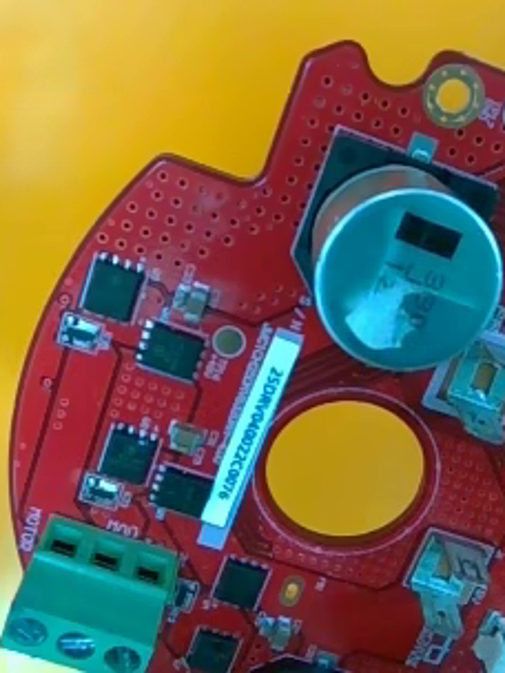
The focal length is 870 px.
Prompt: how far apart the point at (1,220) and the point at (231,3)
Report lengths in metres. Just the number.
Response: 0.048

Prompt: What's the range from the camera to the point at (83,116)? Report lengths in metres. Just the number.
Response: 0.133

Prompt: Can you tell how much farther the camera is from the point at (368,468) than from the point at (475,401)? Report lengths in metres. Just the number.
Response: 0.051

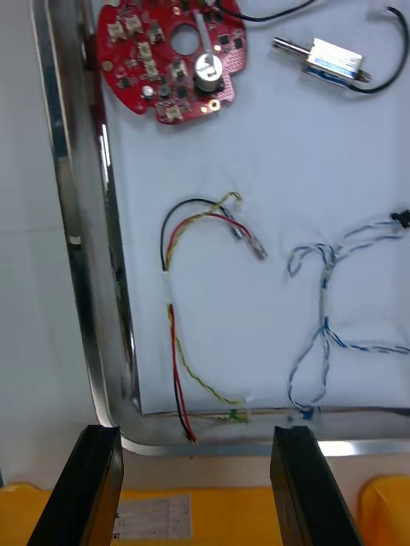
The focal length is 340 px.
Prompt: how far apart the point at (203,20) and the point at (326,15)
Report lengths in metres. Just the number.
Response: 0.072

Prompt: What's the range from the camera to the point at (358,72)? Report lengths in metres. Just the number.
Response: 0.201

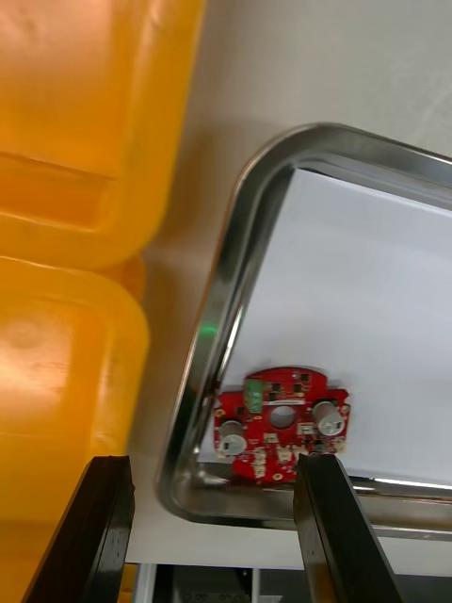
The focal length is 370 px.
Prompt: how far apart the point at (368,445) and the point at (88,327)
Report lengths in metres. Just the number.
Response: 0.220

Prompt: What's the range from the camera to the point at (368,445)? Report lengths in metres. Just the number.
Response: 0.276

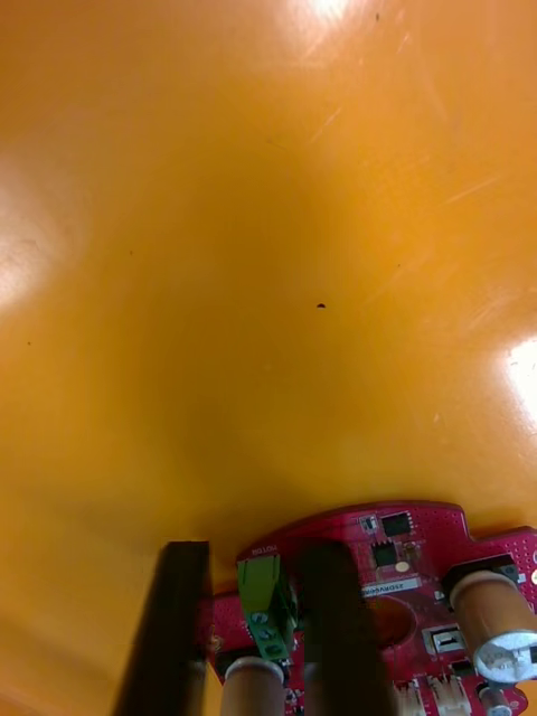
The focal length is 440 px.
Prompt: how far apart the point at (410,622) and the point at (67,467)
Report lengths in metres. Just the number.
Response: 0.093

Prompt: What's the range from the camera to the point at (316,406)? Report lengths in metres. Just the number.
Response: 0.087

